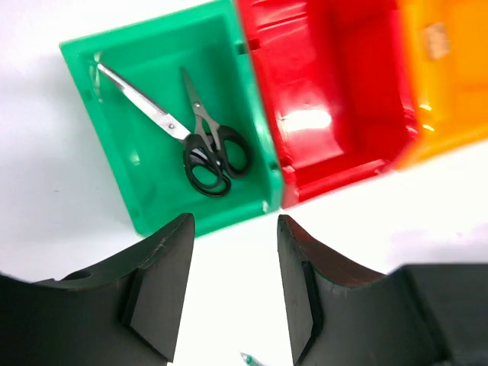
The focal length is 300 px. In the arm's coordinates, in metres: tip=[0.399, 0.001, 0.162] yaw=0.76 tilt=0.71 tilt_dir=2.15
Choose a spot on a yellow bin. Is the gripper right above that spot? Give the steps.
Yellow bin: pixel (444, 30)
Going straight down, the gripper lands at: (218, 175)
Gap right in the picture ~ 0.226 m
Gap up in the picture ~ 0.139 m
Picture right, in the arm's axes = (cos(yaw), sin(yaw)) = (cos(0.76), sin(0.76)) = (0.725, 0.689)
Picture up, in the arm's axes = (-sin(yaw), cos(yaw)) = (-0.689, 0.725)
Move = gap right * picture right + gap up * picture up = 0.226 * (0.725, 0.689) + 0.139 * (-0.689, 0.725) = (0.068, 0.256) m
New position = tip + move = (0.399, 0.001) + (0.068, 0.256) = (0.467, 0.257) m
Length of the move = sqrt(0.068**2 + 0.256**2) = 0.265 m
Lined up (within 0.02 m)? 0.265 >= 0.02, so no
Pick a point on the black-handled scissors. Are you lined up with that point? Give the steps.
Black-handled scissors: pixel (206, 152)
Going straight down, the gripper lands at: (218, 175)
Gap right in the picture ~ -0.011 m
Gap up in the picture ~ 0.024 m
Picture right, in the arm's axes = (cos(yaw), sin(yaw)) = (cos(0.76), sin(0.76)) = (0.725, 0.689)
Picture up, in the arm's axes = (-sin(yaw), cos(yaw)) = (-0.689, 0.725)
Move = gap right * picture right + gap up * picture up = -0.011 * (0.725, 0.689) + 0.024 * (-0.689, 0.725) = (-0.025, 0.010) m
New position = tip + move = (0.399, 0.001) + (-0.025, 0.010) = (0.374, 0.011) m
Length of the move = sqrt((-0.025)**2 + 0.010**2) = 0.027 m
Lined up (within 0.02 m)? 0.027 >= 0.02, so no
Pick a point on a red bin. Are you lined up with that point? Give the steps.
Red bin: pixel (328, 56)
Going straight down, the gripper lands at: (218, 175)
Gap right in the picture ~ 0.111 m
Gap up in the picture ~ 0.114 m
Picture right, in the arm's axes = (cos(yaw), sin(yaw)) = (cos(0.76), sin(0.76)) = (0.725, 0.689)
Picture up, in the arm's axes = (-sin(yaw), cos(yaw)) = (-0.689, 0.725)
Move = gap right * picture right + gap up * picture up = 0.111 * (0.725, 0.689) + 0.114 * (-0.689, 0.725) = (0.002, 0.159) m
New position = tip + move = (0.399, 0.001) + (0.002, 0.159) = (0.401, 0.160) m
Length of the move = sqrt(0.002**2 + 0.159**2) = 0.159 m
Lined up (within 0.02 m)? 0.159 >= 0.02, so no
